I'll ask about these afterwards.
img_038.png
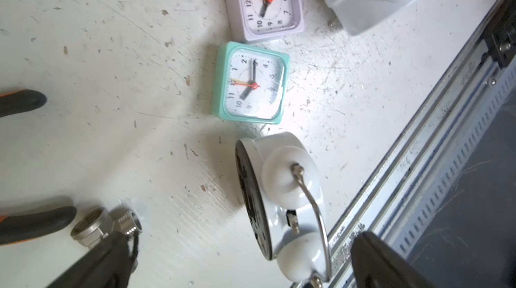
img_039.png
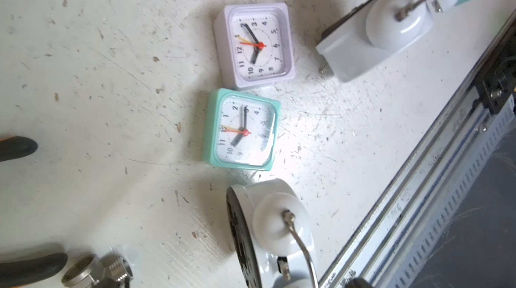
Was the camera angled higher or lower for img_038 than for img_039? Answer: lower
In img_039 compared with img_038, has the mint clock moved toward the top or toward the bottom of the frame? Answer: toward the bottom
